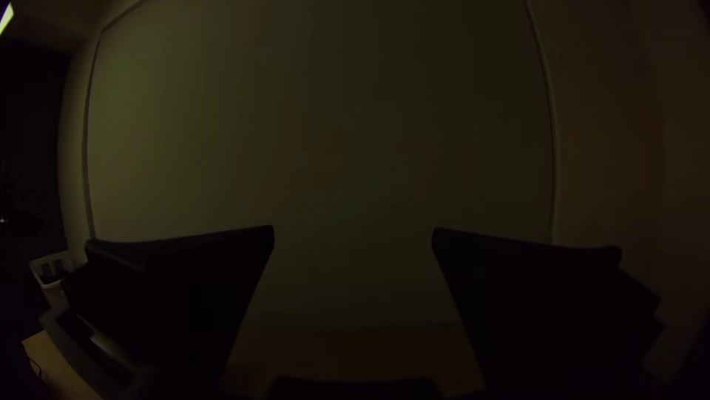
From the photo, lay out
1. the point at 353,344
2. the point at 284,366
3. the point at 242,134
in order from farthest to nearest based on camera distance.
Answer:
the point at 242,134 → the point at 353,344 → the point at 284,366

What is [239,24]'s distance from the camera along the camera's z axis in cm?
62.3

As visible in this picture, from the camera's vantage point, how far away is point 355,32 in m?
0.595

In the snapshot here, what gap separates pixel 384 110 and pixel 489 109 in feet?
0.894

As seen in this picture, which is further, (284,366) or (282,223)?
(282,223)

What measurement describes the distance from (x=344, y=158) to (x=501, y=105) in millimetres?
431

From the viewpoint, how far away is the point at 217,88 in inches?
24.64

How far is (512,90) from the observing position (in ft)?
1.845

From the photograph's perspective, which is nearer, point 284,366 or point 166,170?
point 284,366

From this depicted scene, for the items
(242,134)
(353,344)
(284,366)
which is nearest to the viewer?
(284,366)

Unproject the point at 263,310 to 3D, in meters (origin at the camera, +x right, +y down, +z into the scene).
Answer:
(-0.255, 0.400, 0.610)

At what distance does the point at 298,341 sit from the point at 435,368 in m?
0.335

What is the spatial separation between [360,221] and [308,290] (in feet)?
0.769

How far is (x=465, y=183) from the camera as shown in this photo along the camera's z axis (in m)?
0.574

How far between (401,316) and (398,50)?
69.1 cm

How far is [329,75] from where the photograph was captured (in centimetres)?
59.9

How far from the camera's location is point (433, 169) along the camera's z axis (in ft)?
1.903

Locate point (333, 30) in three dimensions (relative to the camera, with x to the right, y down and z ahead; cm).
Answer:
(-5.2, -36.7, 60.0)

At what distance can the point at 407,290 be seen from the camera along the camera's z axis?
58.3 cm

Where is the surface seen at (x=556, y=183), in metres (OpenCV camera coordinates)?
(0.573, 0.040, 0.549)

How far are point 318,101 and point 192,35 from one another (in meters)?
0.535

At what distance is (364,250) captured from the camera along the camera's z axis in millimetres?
591

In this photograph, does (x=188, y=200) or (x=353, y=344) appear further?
(x=188, y=200)
